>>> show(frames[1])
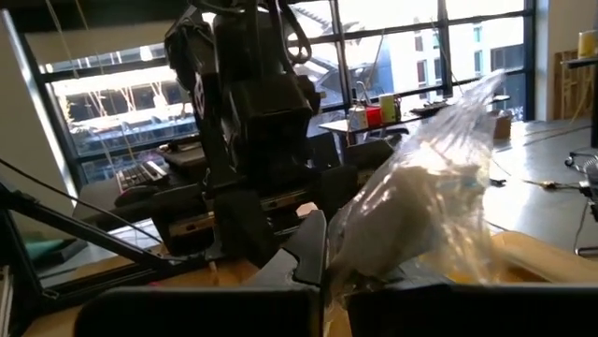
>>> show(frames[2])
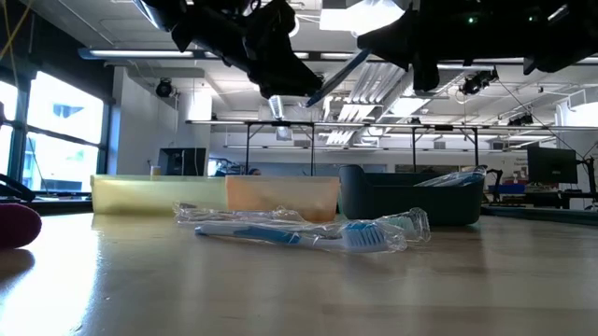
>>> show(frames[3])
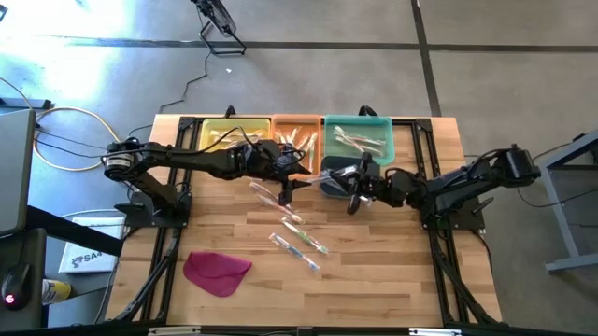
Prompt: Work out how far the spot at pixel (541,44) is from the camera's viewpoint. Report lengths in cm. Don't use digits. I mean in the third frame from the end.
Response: Four hundred forty centimetres

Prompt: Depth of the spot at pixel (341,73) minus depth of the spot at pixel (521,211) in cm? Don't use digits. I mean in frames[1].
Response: One hundred thirty-three centimetres

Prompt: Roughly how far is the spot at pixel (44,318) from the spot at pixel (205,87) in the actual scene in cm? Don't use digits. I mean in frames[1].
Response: Fifty-four centimetres

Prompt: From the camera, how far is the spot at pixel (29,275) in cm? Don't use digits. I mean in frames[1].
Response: Fifty-one centimetres

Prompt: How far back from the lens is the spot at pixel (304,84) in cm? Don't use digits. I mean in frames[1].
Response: Twenty-two centimetres

